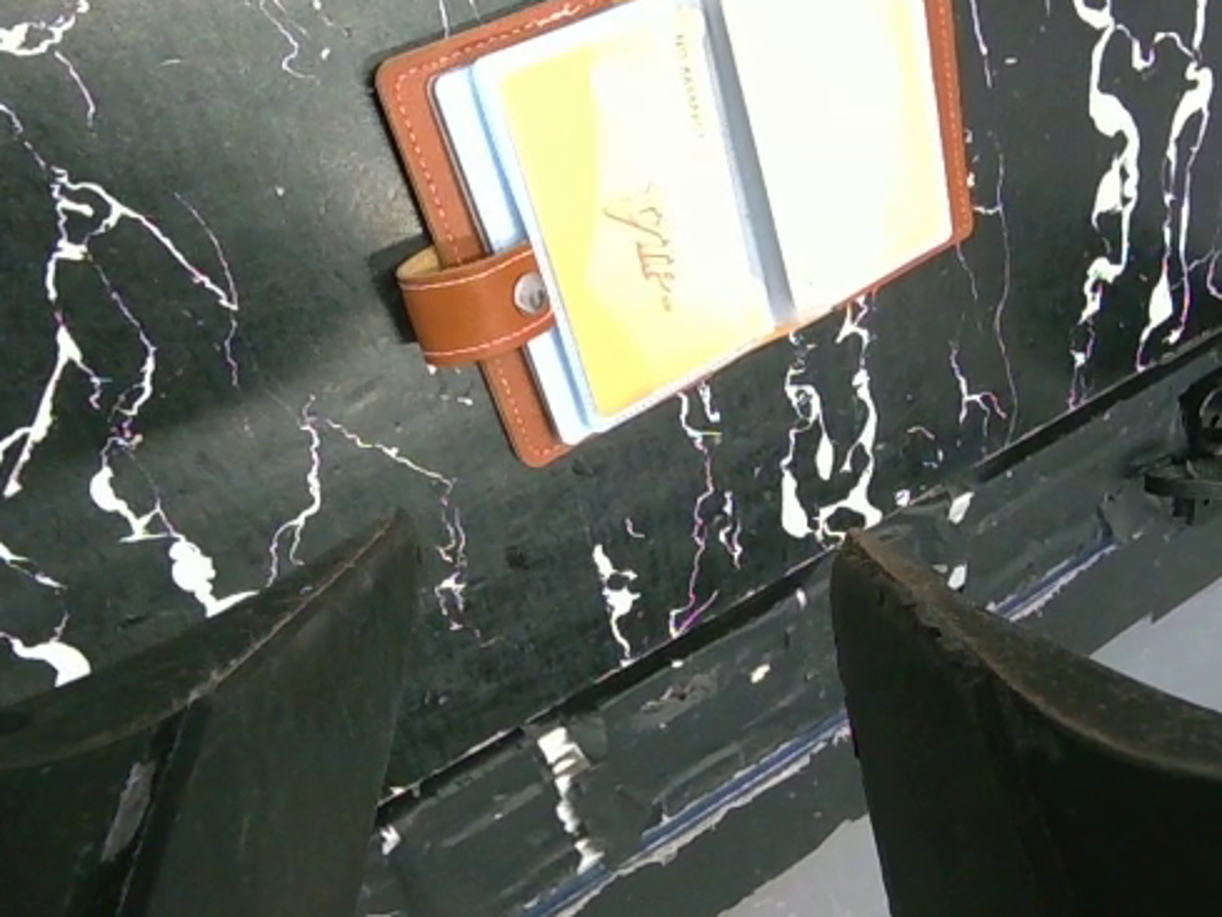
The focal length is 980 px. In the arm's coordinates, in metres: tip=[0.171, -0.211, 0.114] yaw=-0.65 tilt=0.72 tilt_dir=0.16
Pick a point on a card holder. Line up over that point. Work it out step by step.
Card holder: at (486, 293)
Going straight down, the gripper lands at: (407, 361)
Offset right in the picture ≈ 0.013 m
Offset up in the picture ≈ 0.019 m
Picture right, in the arm's axes = (cos(yaw), sin(yaw)) = (cos(-0.65), sin(-0.65)) = (0.796, -0.605)
Picture up, in the arm's axes = (-sin(yaw), cos(yaw)) = (0.605, 0.796)
Move = offset right × picture right + offset up × picture up = 0.013 × (0.796, -0.605) + 0.019 × (0.605, 0.796) = (0.022, 0.007) m
New position = tip + move = (0.171, -0.211) + (0.022, 0.007) = (0.193, -0.204) m
Distance to move = √(0.022² + 0.007²) = 0.023 m
Lined up before the move (within 0.02 m)? 0.023 ≥ 0.02, so no
